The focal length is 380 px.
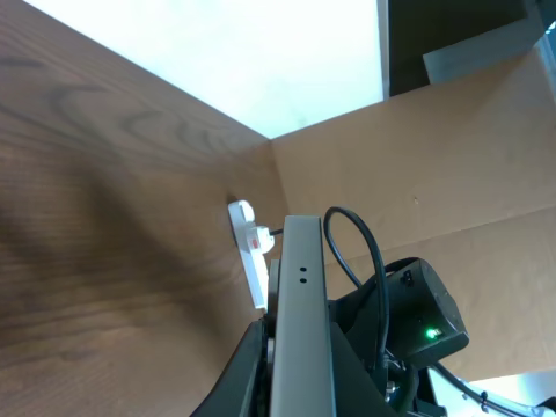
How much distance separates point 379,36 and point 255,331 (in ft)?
2.277

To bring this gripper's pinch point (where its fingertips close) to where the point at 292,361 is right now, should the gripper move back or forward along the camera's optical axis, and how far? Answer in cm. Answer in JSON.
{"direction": "back", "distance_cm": 2.3}

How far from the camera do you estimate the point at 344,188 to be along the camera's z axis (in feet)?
3.554

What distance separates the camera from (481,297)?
94.9 cm

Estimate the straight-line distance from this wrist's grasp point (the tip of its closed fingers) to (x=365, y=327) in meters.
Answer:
0.172

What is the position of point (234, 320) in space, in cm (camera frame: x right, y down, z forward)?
(-7.1, 18.5, 62.9)

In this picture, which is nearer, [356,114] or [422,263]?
[422,263]

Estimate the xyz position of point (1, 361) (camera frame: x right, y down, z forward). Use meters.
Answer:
(-0.196, 0.110, 0.282)

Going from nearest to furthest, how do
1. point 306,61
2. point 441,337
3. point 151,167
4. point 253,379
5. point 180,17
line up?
point 253,379
point 441,337
point 180,17
point 151,167
point 306,61

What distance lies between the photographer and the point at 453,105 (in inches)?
38.90

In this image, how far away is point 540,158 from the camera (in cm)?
90.7

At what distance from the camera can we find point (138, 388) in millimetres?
392

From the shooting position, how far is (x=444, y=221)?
987 mm

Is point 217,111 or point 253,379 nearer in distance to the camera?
point 253,379

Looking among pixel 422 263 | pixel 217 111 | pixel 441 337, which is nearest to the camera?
pixel 441 337

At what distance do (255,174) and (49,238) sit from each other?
62.3 cm

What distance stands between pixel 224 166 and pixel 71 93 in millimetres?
367

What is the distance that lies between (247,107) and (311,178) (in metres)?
0.340

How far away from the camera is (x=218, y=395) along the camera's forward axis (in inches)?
2.46

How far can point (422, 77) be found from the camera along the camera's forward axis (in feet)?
3.469

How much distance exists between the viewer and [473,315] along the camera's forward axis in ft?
3.133

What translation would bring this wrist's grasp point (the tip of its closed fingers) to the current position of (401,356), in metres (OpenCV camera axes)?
(0.074, 0.062, 0.144)

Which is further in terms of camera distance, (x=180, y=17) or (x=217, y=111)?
(x=217, y=111)

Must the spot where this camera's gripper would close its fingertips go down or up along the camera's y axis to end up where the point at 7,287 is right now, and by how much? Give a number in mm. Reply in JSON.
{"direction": "down", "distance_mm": 27}

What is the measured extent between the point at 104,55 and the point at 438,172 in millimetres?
831

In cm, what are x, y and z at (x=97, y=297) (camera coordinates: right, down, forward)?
(-17.4, 8.6, 37.9)
